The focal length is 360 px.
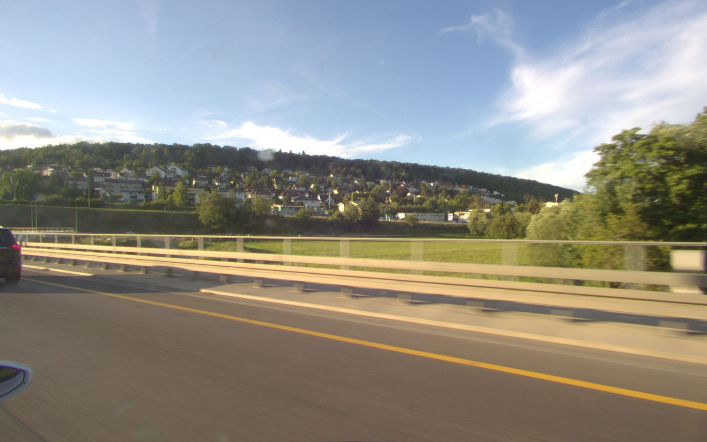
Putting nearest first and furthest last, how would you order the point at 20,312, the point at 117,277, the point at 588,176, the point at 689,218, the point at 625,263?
the point at 20,312
the point at 117,277
the point at 625,263
the point at 689,218
the point at 588,176

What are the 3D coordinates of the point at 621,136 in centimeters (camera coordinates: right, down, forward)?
(2696, -880, 3641)

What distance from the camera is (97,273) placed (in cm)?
1205

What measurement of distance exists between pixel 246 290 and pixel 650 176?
40.3m

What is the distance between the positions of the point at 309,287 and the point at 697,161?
43608 millimetres

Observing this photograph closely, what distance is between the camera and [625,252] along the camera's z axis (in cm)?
3402

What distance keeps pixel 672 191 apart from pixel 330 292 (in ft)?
128

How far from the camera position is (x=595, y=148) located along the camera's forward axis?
39.3m

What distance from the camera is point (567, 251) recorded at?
38370 mm

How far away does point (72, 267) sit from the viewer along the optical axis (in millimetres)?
13813

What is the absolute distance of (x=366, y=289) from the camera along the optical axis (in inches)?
331

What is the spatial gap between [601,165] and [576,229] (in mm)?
7078

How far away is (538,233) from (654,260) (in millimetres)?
13890

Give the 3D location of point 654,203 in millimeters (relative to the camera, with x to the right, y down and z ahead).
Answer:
(32719, -2566, 39417)

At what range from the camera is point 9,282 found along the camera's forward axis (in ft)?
34.2

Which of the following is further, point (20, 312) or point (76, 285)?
point (76, 285)

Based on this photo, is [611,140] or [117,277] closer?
[117,277]

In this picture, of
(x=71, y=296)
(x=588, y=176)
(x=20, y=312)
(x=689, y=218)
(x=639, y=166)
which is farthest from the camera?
(x=588, y=176)

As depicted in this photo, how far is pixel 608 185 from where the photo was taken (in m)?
34.2

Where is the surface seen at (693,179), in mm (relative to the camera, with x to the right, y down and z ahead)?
(32215, -4389, 34317)

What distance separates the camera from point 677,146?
35204mm

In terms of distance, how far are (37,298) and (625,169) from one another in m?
43.7

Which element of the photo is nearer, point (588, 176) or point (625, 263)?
point (625, 263)
